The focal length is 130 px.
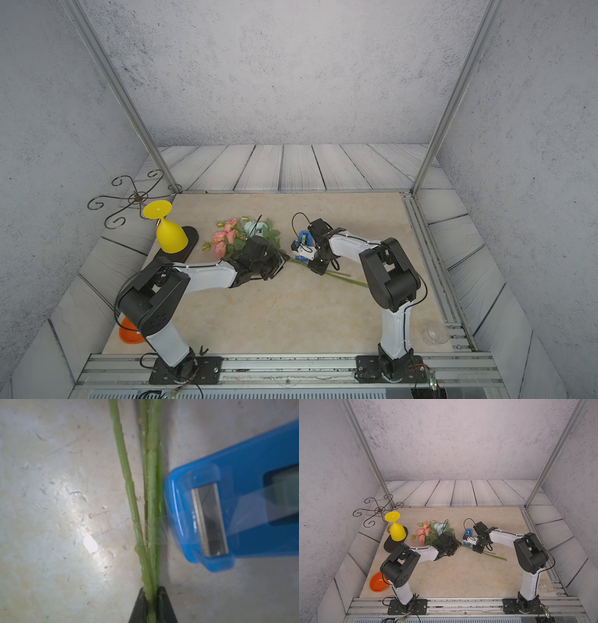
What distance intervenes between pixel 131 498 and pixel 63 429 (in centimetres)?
5.9

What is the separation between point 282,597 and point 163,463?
125 mm

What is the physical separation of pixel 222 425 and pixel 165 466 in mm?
40

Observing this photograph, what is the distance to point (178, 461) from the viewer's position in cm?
7.9

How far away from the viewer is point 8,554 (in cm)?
9.5

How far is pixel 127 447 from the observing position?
80 mm

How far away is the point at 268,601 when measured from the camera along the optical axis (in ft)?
0.289

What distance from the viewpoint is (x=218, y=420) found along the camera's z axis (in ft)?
0.249

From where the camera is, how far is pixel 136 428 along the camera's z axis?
0.078m

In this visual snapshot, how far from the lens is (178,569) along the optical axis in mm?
89

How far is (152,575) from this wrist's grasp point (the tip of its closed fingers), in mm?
20

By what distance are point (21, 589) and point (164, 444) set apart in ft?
0.474

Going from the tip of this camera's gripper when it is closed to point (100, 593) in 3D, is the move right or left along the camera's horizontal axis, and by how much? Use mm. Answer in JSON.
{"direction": "left", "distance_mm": 41}

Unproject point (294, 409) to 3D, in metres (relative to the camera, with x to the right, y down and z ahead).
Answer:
(0.086, -0.056, 0.073)

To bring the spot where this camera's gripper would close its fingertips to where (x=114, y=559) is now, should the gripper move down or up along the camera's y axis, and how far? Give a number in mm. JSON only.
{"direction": "up", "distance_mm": 21}

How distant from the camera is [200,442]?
78mm

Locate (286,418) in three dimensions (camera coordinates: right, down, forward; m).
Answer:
(0.082, -0.052, 0.074)

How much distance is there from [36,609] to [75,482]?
3.91 inches

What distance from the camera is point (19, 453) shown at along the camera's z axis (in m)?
0.085

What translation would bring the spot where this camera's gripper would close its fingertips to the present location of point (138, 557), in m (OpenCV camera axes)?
(-0.012, -0.022, -0.004)

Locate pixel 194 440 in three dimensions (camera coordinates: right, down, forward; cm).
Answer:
(2.8, -4.1, 7.8)

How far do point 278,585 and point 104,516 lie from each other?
0.133 m
